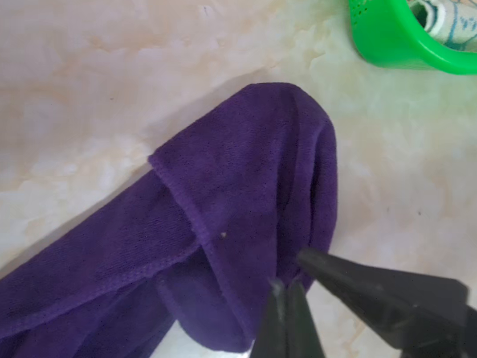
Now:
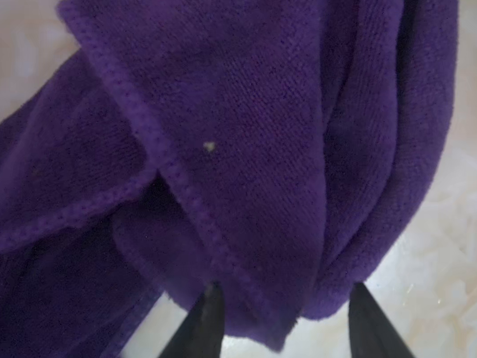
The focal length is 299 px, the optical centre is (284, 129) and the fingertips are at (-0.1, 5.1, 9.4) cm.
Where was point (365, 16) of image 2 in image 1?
[297, 176]
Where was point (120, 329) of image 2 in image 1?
[144, 351]
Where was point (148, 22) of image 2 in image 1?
[197, 172]
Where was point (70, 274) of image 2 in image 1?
[127, 308]
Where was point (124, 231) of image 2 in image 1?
[164, 282]
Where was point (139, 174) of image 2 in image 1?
[186, 248]
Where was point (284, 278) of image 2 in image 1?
[257, 304]
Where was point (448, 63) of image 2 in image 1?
[333, 198]
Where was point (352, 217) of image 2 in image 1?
[288, 271]
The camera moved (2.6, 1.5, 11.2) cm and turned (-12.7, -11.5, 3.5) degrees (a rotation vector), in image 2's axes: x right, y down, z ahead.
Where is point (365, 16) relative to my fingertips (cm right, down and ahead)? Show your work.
Match in image 1: (297, 176)
Lens distortion: small, but non-square pixels can throw off triangulation
Depth ~ 9.3 cm
Right of the camera ~ 2.5 cm
Down from the camera ~ -3.3 cm
From the fingertips = (right, down, depth) - fingertips = (2.5, -3.3, 9.3) - (-0.1, 5.1, 9.4) = (2.6, -8.4, -0.1) cm
Is that point where the fingertips would close? no
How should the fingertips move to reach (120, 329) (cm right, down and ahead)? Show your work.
Match in image 1: (144, 351)
Lens distortion: small
Corrected for the turn = (144, 351) rotated by (12.7, 11.5, -3.5) degrees = (233, 257)
Shift in x = 233 - 120 = 113 px
Pixels from centre = 233 - 284 = -51 px
Depth = (focal length * move right - pixels from centre * move ahead) / shift = (299 * 2.6 - (-51) * 11.2) / 113 = (777.4 - (-571.2)) / 113 = 1348.6 / 113 = 11.9 cm
Right of the camera ~ -6.5 cm
Down from the camera ~ 7.5 cm
From the fingertips = (right, down, depth) - fingertips = (-6.5, 7.5, 11.9) - (-0.1, 5.1, 9.4) = (-6.4, 2.4, 2.5) cm
Is that point where the fingertips would close? no
